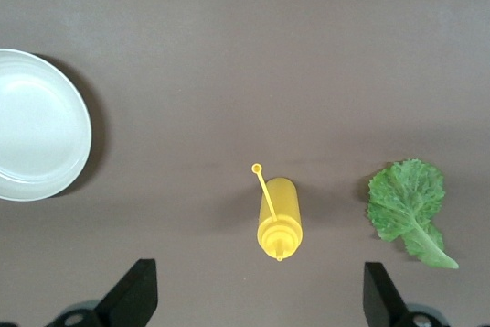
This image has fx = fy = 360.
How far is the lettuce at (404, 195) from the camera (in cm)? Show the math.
Physical size ≈ 13.9 cm
Edges: (399, 162), (415, 256)
Size in pixels = √((415 - 399)² + (256 - 162)²) = 95 px
Depth = focal length × physical size / size in pixels = 360 × 13.9 / 95 = 52.7 cm
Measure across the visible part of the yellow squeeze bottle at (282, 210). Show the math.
Physical size ≈ 4.3 cm
Edges: (260, 212), (298, 209)
Size in pixels = √((298 - 260)² + (212 - 209)²) = 38 px
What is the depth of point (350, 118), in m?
0.49
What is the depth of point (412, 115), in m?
0.49
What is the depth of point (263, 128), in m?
0.49
